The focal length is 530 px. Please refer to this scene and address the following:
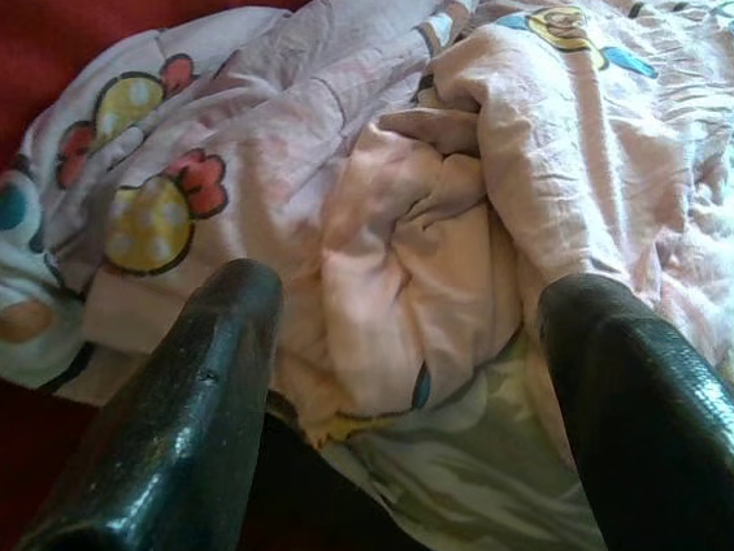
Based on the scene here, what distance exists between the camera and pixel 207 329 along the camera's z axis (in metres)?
0.071

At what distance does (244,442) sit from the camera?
76 millimetres

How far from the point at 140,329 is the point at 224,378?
275mm

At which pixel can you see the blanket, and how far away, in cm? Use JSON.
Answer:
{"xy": [398, 189], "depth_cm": 29.3}

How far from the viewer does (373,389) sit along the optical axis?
0.266 m

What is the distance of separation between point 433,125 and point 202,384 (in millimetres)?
278

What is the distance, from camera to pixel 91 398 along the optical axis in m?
0.352

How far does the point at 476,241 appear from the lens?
0.976ft

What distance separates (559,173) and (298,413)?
20.5 cm

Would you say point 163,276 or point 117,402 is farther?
point 163,276

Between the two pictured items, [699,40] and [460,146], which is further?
[699,40]

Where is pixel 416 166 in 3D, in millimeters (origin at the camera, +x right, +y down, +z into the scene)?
(28, -62, 302)

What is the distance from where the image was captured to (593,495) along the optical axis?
3.25 inches

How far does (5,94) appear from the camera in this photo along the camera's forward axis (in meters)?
0.314

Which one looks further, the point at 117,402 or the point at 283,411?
the point at 283,411

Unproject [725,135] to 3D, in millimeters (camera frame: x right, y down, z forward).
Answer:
(239, -93, 346)

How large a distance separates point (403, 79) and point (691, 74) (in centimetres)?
21.2

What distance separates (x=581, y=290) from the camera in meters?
0.090
